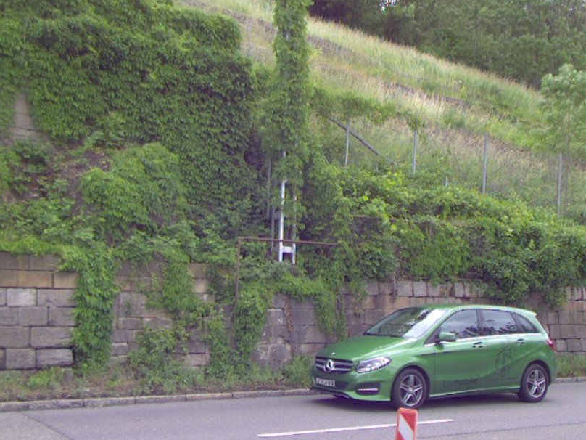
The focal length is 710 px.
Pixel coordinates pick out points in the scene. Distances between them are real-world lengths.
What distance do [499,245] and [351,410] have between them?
7.16 metres

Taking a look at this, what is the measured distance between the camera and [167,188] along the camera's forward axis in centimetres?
1302

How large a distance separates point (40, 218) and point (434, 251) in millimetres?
7880

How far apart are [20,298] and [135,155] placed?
353 cm

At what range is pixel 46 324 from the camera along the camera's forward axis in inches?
415

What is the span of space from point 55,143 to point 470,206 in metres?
8.68

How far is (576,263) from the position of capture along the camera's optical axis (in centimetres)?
1734

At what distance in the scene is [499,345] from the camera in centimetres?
1148

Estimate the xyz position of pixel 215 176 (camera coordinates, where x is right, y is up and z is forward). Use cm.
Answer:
(-158, 84, 1459)

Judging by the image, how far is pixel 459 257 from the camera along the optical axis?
15247 millimetres

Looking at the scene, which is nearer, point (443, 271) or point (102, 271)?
point (102, 271)

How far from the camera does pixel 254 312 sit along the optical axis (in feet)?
40.3

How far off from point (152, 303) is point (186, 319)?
0.62 meters

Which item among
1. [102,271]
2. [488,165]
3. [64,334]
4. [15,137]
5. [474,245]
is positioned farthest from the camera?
[488,165]

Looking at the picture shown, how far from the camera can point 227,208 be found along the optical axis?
1429cm

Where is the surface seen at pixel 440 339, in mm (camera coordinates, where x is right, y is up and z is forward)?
(2253, -1771, 10980)

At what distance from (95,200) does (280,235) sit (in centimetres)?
370

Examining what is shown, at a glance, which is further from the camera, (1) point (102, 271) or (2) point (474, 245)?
(2) point (474, 245)

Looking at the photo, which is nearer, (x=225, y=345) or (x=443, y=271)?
(x=225, y=345)

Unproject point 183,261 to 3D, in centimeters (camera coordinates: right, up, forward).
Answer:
(-193, -69, 1241)

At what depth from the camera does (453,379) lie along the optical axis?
1098 centimetres

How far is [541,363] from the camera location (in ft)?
39.1

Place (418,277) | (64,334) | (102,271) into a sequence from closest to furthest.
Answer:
(64,334), (102,271), (418,277)
